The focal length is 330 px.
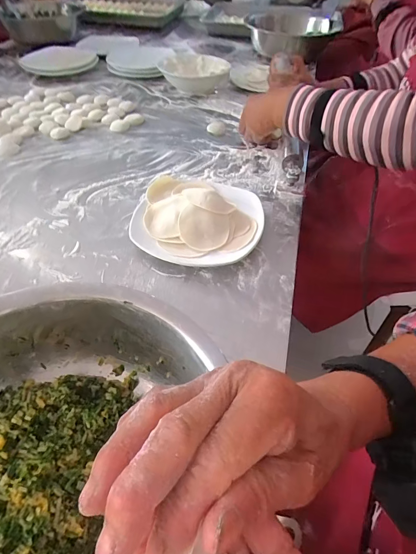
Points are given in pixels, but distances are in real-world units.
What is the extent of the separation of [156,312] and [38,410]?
12.6cm

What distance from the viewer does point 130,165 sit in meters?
0.598

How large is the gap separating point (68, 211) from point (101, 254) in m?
0.116

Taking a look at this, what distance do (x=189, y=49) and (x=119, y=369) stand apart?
1.358 metres

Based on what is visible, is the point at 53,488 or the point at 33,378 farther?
the point at 33,378

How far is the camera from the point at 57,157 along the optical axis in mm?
618

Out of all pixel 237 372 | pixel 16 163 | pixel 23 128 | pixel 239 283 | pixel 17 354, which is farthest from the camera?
pixel 23 128

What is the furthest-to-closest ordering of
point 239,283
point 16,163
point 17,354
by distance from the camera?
point 16,163, point 239,283, point 17,354

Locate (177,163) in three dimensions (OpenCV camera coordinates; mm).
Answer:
(-56, -207, 603)

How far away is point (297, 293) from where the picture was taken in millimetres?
680

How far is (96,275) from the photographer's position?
1.373 feet

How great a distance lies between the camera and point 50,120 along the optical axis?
2.298 ft

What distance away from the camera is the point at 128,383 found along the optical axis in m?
0.315

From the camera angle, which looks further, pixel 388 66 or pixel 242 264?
pixel 388 66

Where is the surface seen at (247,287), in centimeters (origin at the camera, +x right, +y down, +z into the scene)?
(4.9, 1.3, 41.2)

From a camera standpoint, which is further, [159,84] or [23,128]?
[159,84]

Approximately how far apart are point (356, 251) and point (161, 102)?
56.9 cm

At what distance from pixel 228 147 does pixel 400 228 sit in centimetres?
34.5

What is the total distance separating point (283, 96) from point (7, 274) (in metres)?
0.507

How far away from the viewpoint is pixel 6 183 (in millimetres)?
548

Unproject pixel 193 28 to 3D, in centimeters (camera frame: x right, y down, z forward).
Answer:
(-6.6, -115.3, 153.3)

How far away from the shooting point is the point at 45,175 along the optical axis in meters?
0.572

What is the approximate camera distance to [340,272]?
0.635m
